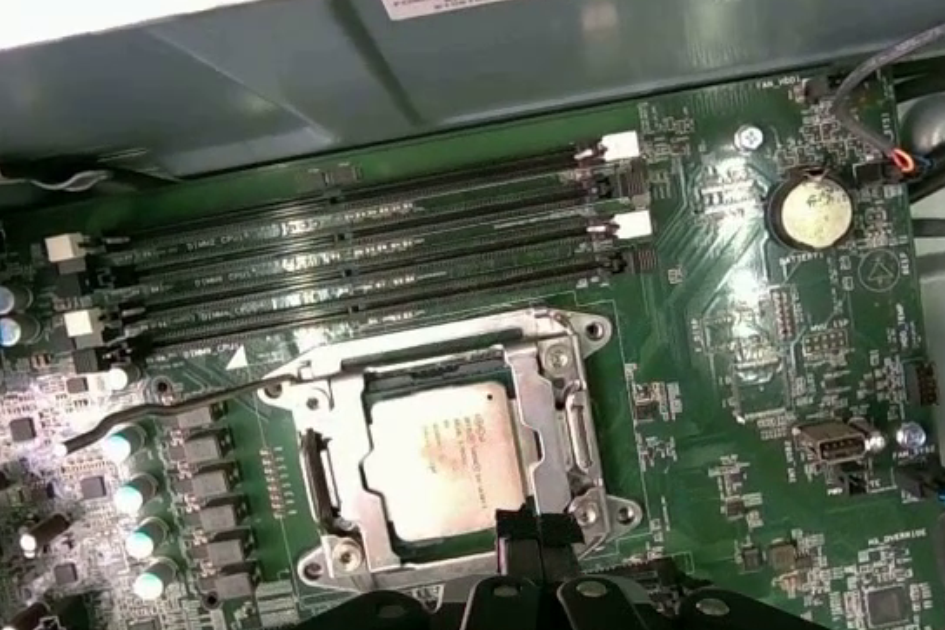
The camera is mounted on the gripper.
**Question:** Range to the socket at pixel (434, 368)? (Unit: cm) Round it. Leave out the unit.
**Answer:** 20

**Question:** In the real world, how wide is the chip at pixel (437, 458)? (Unit: cm) Round it. Leave out the unit.
**Answer:** 4

**Question:** Please determine how far apart the coin battery at pixel (811, 209) and the chip at pixel (437, 458) are. (Unit: cm) Round it. Leave out the unit.
**Answer:** 13

**Question:** How distant is the socket at pixel (434, 368) from the cover at pixel (550, 449)? (Unit: cm) Round it. Leave out the unit.
**Answer:** 4

**Question:** depth from camera for the cover at pixel (550, 449)
(Unit: cm) Round it. Leave out the unit.
**Answer:** 19

